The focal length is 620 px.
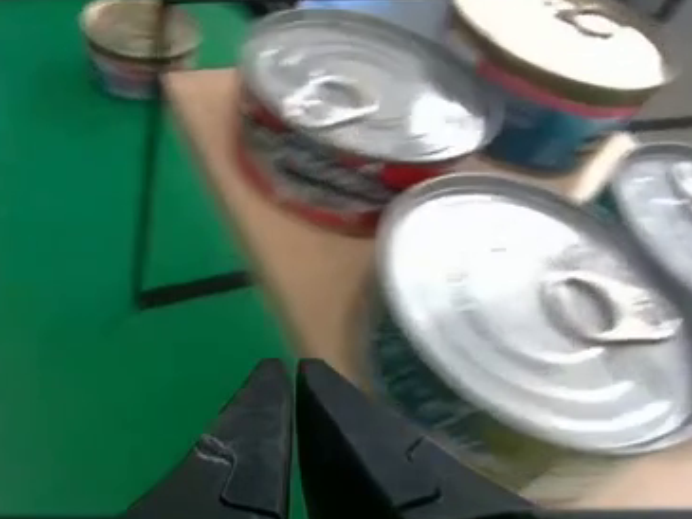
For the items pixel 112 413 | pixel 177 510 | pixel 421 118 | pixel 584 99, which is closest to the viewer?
pixel 177 510

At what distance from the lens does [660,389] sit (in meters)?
0.15

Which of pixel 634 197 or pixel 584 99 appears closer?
pixel 634 197

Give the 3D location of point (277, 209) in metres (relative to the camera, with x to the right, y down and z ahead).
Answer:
(-0.022, -0.016, 0.200)

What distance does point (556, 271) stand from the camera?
172mm

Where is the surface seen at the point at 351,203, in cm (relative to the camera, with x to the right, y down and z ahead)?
(0.1, -1.7, 19.1)

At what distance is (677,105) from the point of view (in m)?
2.75

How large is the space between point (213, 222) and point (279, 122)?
0.22m

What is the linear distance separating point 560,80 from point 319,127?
0.09 metres

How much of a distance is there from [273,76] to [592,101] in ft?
0.37

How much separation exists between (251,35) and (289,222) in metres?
0.07

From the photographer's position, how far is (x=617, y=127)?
0.814ft

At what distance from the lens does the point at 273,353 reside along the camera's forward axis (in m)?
0.34

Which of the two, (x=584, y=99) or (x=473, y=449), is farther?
(x=584, y=99)

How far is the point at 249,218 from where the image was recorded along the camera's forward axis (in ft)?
0.64

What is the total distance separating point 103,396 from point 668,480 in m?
0.23

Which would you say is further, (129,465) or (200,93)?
(129,465)

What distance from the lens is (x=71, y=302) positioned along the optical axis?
1.051ft

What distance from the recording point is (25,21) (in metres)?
0.48

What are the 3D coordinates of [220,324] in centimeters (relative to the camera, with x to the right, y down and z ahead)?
(-7.1, 3.7, 34.2)

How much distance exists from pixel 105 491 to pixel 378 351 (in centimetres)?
17.9

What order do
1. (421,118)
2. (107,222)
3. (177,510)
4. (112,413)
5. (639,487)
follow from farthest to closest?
(107,222) > (112,413) > (421,118) > (639,487) > (177,510)

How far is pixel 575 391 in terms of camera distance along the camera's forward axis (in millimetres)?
143
